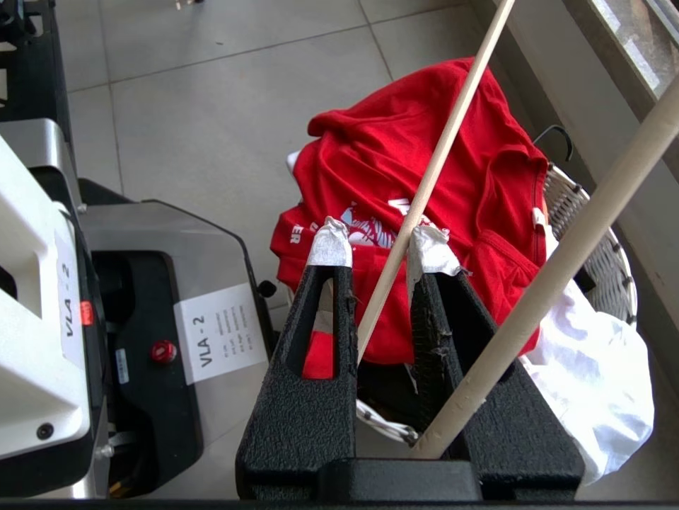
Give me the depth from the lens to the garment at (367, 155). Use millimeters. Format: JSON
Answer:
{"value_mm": 487}
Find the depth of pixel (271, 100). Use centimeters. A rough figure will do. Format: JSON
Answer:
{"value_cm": 101}
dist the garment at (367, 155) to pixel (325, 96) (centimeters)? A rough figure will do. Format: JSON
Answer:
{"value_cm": 58}
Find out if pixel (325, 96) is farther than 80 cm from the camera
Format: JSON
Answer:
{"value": true}
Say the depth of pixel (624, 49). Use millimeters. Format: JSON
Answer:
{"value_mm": 678}
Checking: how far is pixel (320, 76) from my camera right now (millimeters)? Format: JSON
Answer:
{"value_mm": 1032}
